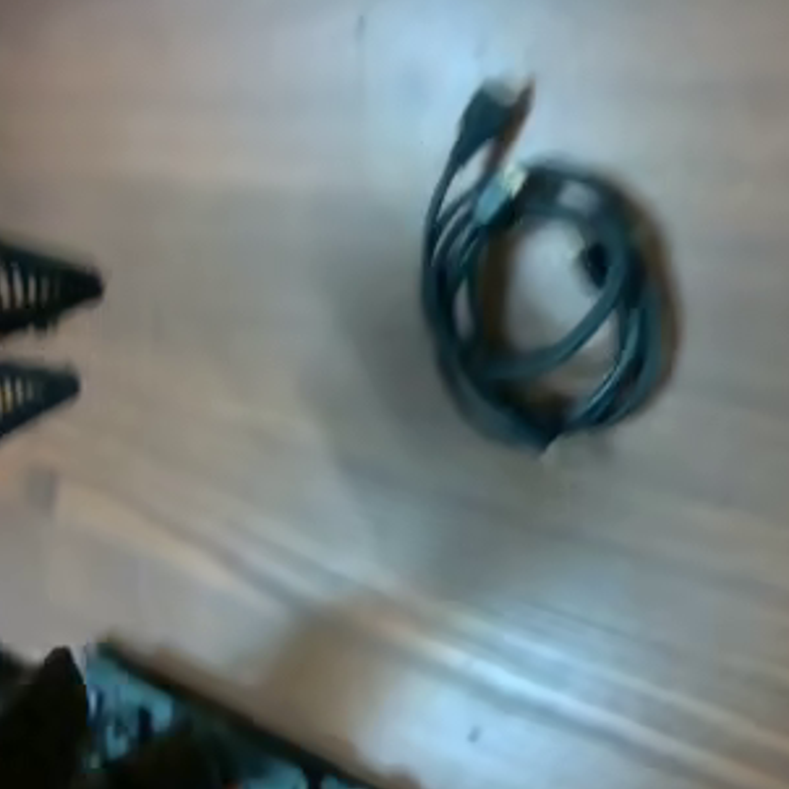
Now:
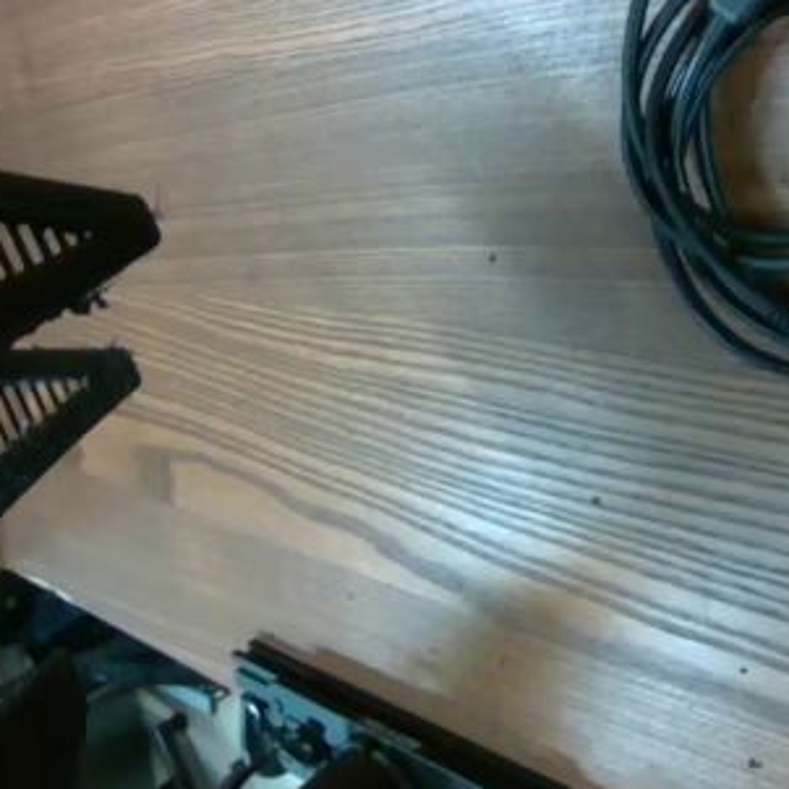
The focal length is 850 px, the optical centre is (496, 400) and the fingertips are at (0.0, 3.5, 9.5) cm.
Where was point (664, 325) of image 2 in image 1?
[431, 403]
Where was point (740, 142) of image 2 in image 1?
[488, 296]
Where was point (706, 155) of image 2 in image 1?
[467, 300]
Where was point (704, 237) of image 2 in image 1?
[462, 348]
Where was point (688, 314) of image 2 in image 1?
[445, 397]
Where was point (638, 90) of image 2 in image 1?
[432, 251]
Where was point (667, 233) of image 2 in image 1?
[440, 342]
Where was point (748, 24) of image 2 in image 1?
[492, 226]
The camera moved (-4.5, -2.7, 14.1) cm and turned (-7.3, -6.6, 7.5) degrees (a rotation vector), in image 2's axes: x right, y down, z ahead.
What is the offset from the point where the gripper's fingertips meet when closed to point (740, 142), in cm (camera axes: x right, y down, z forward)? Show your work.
Match in image 1: (488, 296)
Lens distortion: small
With the camera's turn undone = (488, 296) rotated by (7.3, 6.6, -7.5) degrees = (566, 179)
Parallax in x = 566 − 740 = -174 px
Pixels from centre = 566 − 496 = 70 px
Depth = (focal length × move right − pixels from centre × move ahead) ÷ parallax = (850 × (-4.5) − 70 × 14.1) ÷ (-174) = (-3825 − 987) ÷ (-174) = -4812 ÷ (-174) = 27.7 cm
Right of the camera = (x − centre x) × depth ÷ focal length = (740 − 496) × 27.7 ÷ 850 = 8.0 cm
Down from the camera = (y − centre y) × depth ÷ focal length = (142 − 400) × 27.7 ÷ 850 = -8.4 cm
Offset = (right, down, depth) − fingertips = (8.0, -8.4, 27.7) − (0.0, 3.5, 9.5) = (8.0, -11.9, 18.2) cm
Between the fingers? no
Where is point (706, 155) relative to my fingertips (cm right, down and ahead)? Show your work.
Match in image 1: (467, 300)
Lens distortion: small
With the camera's turn undone = (467, 300) rotated by (7.3, 6.6, -7.5) degrees = (545, 186)
Parallax in x = 545 − 706 = -161 px
Pixels from centre = 545 − 496 = 49 px
Depth = (focal length × move right − pixels from centre × move ahead) ÷ parallax = (850 × (-4.5) − 49 × 14.1) ÷ (-161) = (-3825 − 690.9) ÷ (-161) = -4515.9 ÷ (-161) = 28.0 cm
Right of the camera = (x − centre x) × depth ÷ focal length = (706 − 496) × 28.0 ÷ 850 = 6.9 cm
Down from the camera = (y − centre y) × depth ÷ focal length = (155 − 400) × 28.0 ÷ 850 = -8.1 cm
Offset = (right, down, depth) − fingertips = (6.9, -8.1, 28.0) − (0.0, 3.5, 9.5) = (6.9, -11.6, 18.5) cm
Between the fingers? no
